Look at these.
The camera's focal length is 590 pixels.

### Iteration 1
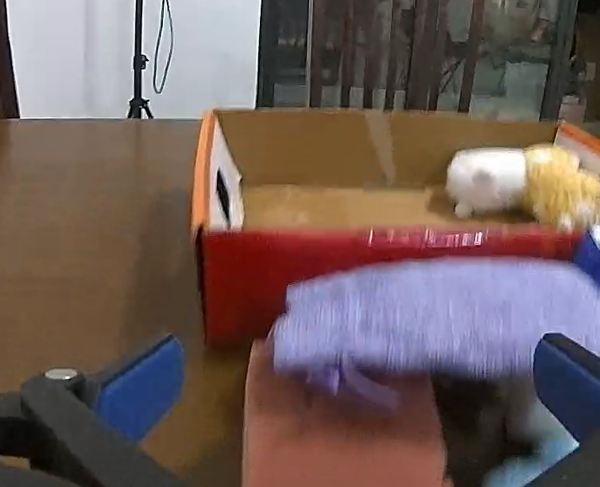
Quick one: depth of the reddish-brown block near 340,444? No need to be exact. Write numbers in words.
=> one hundred ninety-three millimetres
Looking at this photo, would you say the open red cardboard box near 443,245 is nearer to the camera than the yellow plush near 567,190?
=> yes
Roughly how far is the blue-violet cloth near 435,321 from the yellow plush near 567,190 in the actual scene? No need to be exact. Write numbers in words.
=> two hundred eighty-eight millimetres
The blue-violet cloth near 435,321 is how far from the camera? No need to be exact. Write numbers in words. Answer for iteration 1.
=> one hundred ninety-seven millimetres
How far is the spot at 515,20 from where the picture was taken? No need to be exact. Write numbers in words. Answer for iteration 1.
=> two thousand eighty-six millimetres

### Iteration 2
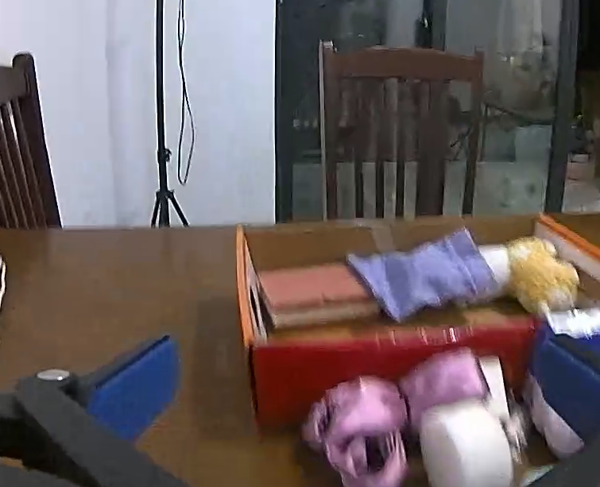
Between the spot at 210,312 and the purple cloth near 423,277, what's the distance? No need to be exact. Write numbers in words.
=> two hundred six millimetres
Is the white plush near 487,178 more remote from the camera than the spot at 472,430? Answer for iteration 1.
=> yes
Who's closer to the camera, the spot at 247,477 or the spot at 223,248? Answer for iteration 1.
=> the spot at 247,477

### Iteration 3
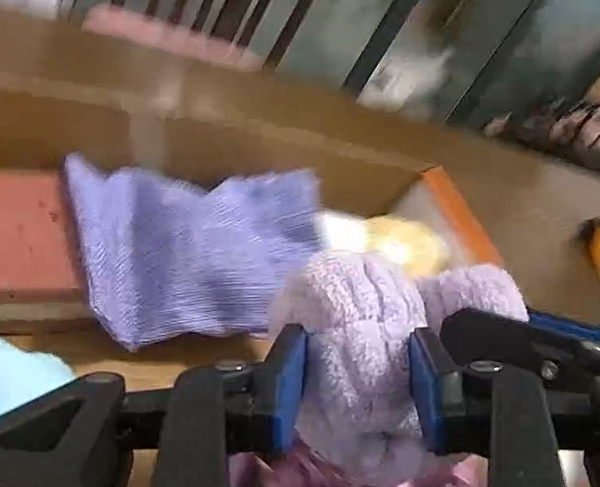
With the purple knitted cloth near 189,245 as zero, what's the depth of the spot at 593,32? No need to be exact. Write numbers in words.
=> two thousand eighty-five millimetres
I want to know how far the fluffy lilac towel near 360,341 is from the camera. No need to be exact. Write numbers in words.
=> one hundred forty-three millimetres
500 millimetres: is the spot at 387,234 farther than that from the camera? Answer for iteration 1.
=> no
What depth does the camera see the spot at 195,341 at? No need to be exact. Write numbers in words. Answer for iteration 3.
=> two hundred seventy-seven millimetres
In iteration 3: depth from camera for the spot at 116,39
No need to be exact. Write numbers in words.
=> four hundred forty-one millimetres
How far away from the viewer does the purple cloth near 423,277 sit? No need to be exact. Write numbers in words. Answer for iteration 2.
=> five hundred thirty-nine millimetres
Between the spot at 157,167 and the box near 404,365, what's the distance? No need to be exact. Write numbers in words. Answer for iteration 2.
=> one thousand eight hundred eleven millimetres
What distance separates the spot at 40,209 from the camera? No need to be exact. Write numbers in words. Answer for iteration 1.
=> four hundred fifty-one millimetres
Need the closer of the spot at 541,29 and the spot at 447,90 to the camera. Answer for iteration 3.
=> the spot at 541,29
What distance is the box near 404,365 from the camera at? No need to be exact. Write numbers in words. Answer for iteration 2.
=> three hundred eighty-eight millimetres
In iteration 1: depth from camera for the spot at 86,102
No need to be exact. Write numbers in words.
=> one thousand eight hundred ninety-seven millimetres
